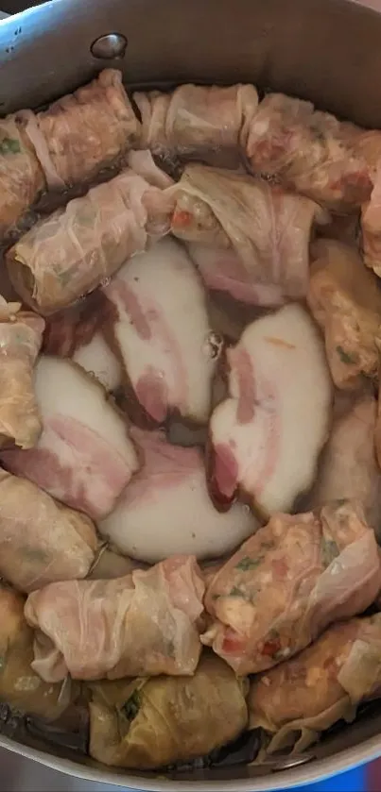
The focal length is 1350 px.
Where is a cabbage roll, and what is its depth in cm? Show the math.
Pixel: (119, 624)
Endpoints: (36, 641), (202, 607)
Size in the image = √((202 - 36)² + (641 - 607)²) = 169 px
True size ≈ 7.7 cm
Distance = focal length × true size / size in the image = 1350 × 7.7 / 169 = 61.5 cm
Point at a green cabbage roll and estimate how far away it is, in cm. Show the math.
Pixel: (165, 716)
Endpoints: (90, 734), (243, 699)
Size in the image = √((243 - 90)² + (734 - 699)²) = 157 px
True size ≈ 6.9 cm
Distance = focal length × true size / size in the image = 1350 × 6.9 / 157 = 59.3 cm
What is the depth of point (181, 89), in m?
0.690
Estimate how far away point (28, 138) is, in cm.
66.7
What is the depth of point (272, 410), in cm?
67.9
